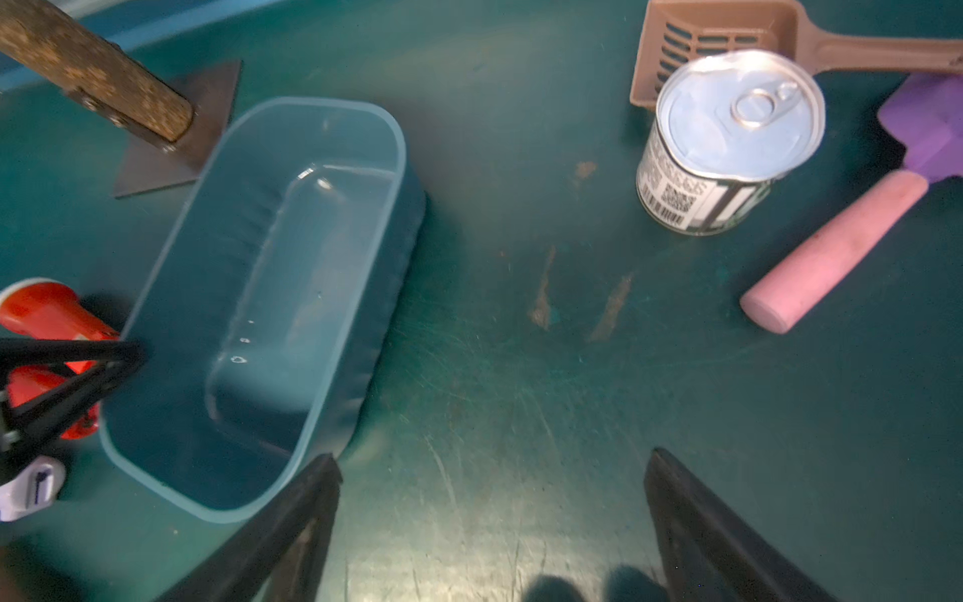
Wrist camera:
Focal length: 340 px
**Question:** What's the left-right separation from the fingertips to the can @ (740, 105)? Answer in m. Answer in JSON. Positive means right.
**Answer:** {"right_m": 0.138}

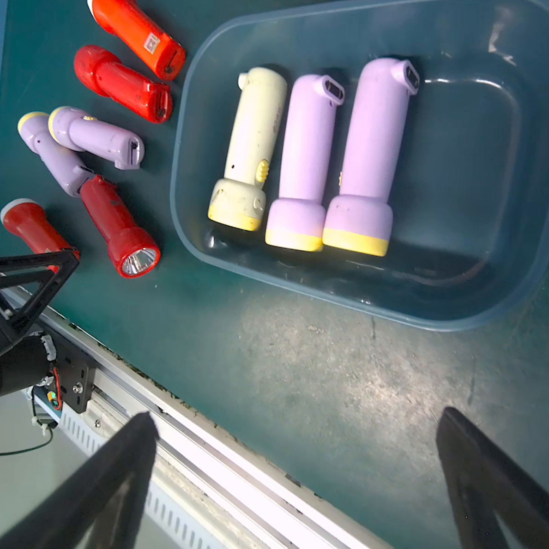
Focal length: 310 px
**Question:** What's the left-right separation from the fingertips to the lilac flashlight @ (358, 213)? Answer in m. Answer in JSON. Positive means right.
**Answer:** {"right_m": 0.046}

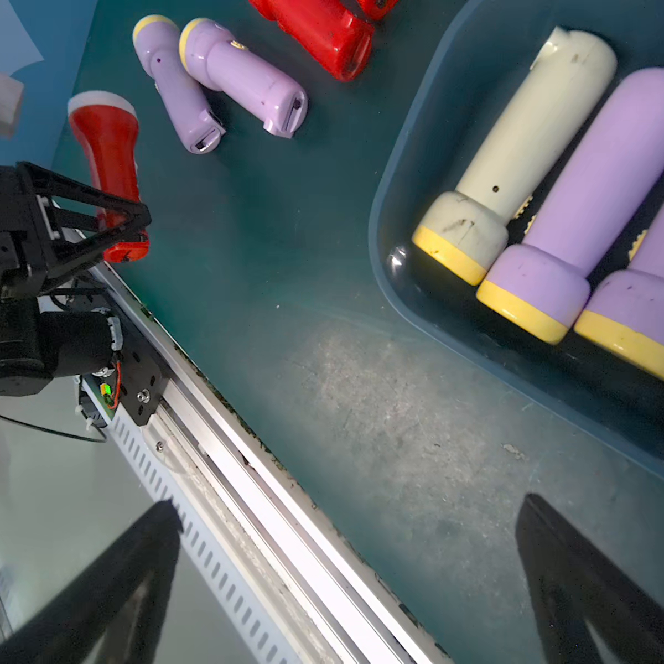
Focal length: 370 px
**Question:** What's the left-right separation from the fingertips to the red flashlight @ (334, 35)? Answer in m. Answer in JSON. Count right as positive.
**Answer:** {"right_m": -0.003}

